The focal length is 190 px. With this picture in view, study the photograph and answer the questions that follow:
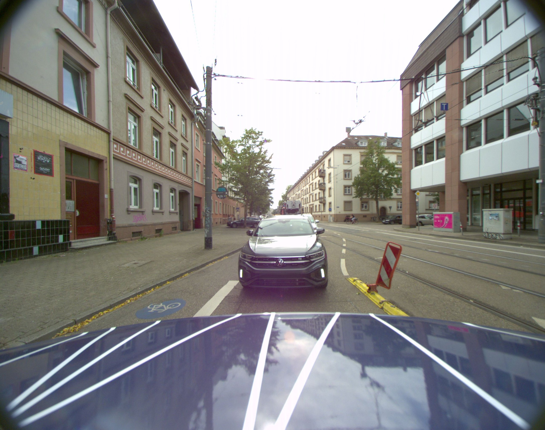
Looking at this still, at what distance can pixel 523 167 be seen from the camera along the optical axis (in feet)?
35.5

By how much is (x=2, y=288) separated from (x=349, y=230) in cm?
2012

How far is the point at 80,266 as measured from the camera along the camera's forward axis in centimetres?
571

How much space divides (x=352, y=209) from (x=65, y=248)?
39590 mm

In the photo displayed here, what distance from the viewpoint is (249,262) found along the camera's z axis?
137 inches

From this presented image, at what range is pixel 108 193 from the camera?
28.3 ft

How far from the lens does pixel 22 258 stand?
214 inches

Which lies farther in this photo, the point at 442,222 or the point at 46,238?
the point at 442,222

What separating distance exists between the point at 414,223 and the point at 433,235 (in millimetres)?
5792

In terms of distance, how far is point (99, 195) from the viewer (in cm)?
832

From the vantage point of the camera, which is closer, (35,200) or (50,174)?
(35,200)

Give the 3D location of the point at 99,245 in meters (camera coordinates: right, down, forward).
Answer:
(-7.29, 1.19, 8.04)

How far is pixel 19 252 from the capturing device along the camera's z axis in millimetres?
5445

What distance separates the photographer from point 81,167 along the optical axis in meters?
8.41

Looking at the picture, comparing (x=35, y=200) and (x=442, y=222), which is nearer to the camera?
(x=35, y=200)

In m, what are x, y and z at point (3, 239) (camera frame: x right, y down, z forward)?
(-7.23, 0.59, 5.12)

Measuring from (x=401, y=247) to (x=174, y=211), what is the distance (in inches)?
610

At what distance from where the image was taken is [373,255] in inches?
295

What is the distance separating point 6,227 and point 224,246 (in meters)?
6.82

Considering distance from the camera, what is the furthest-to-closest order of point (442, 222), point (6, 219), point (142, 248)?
point (442, 222) → point (142, 248) → point (6, 219)

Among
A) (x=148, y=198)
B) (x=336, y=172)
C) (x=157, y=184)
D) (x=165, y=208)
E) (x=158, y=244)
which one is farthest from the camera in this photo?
(x=336, y=172)

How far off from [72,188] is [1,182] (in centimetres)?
211

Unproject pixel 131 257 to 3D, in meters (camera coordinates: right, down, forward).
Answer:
(-5.23, 1.50, 7.04)
